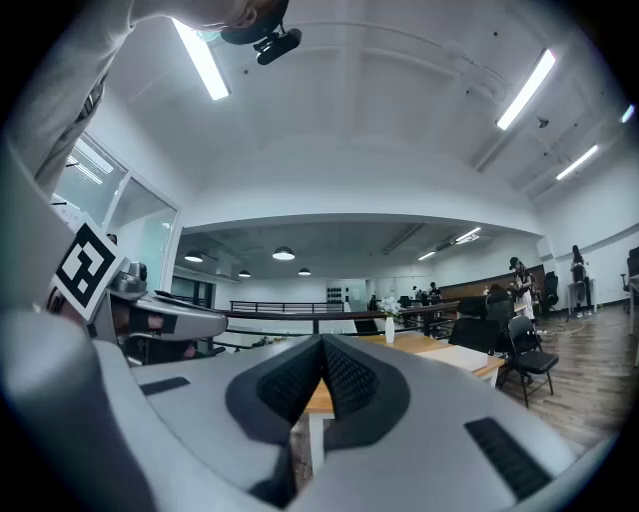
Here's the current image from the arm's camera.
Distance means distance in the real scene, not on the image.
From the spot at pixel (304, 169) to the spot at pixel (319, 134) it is fifty-nine centimetres.
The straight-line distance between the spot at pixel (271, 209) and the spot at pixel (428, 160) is two hundred sixty-nine centimetres.
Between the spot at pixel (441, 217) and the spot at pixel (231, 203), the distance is two hundred ninety-five centimetres.
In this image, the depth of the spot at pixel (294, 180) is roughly one hundred eighty-two centimetres.
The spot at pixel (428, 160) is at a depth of one hundred ninety-eight centimetres.
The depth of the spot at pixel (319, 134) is one hundred seventy-six centimetres.
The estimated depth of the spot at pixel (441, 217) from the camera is one hundred seventy-nine centimetres.
